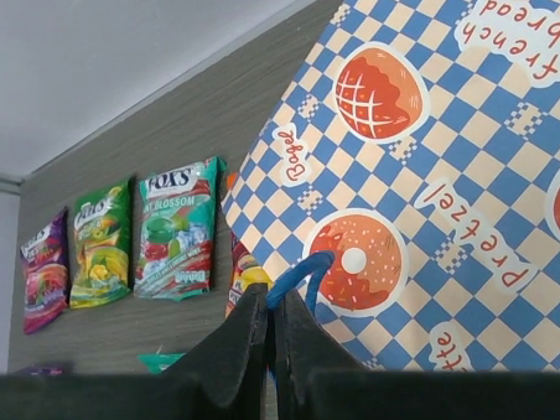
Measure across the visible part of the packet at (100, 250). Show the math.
Real span ≈ 15.8 cm
Endpoints: (100, 191), (100, 305)
Span in pixels = 305 - 191 = 114 px
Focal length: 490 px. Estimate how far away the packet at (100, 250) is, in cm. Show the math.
Depth = focal length * real span / span in pixels = 490 * 15.8 / 114 = 67.9 cm
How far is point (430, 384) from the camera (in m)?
0.034
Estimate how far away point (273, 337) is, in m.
0.122
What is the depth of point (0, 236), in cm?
91.3
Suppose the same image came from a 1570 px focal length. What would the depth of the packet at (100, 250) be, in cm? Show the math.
Depth = focal length * real span / span in pixels = 1570 * 15.8 / 114 = 217.6 cm
